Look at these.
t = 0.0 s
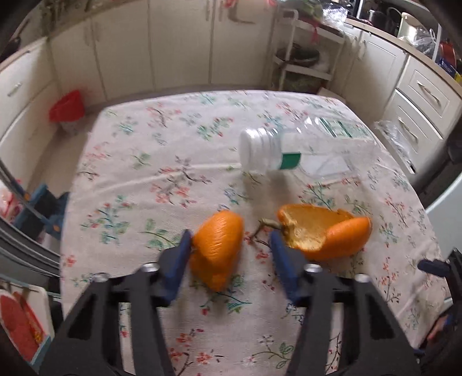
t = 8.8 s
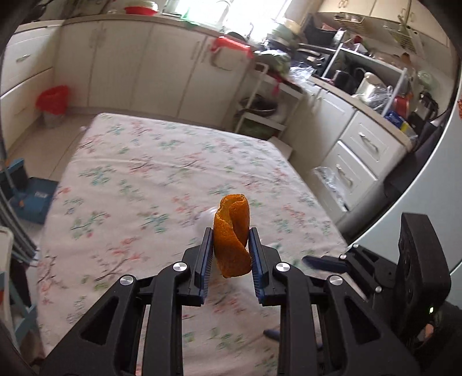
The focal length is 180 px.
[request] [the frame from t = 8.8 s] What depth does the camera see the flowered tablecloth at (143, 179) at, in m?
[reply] 0.239
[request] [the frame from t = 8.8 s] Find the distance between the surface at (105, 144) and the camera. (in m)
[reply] 0.247
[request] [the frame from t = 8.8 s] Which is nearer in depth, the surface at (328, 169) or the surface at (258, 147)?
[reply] surface at (258, 147)
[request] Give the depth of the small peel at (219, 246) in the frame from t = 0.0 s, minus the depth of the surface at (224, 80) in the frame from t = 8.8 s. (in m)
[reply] -0.990
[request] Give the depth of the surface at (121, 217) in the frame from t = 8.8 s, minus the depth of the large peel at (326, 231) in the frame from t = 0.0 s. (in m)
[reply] 0.074
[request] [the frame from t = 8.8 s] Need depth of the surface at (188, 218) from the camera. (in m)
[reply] 0.225
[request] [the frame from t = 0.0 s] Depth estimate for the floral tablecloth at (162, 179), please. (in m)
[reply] 0.159
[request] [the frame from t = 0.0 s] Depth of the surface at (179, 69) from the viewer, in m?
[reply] 0.897
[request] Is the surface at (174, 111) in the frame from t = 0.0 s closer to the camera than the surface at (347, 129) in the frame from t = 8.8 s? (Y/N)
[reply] Y
